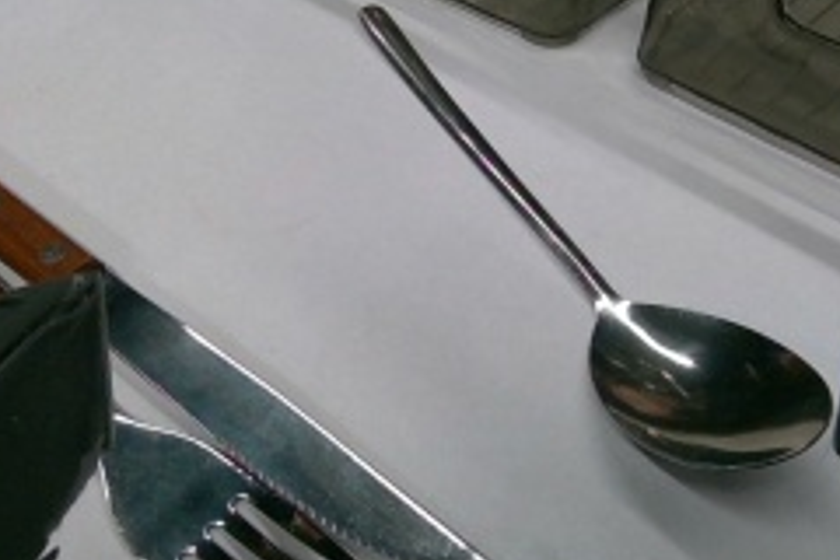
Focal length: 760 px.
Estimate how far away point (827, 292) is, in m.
0.17
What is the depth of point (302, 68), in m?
0.23
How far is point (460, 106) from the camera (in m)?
0.22
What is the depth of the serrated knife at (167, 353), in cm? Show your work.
True size ≈ 1.3 cm
Opposite edges: (148, 378), (187, 329)
Size in the image = √((187 - 148)² + (378 - 329)²) = 63 px
Distance = focal length · true size / size in the image = 760 · 1.3 / 63 = 15.7 cm
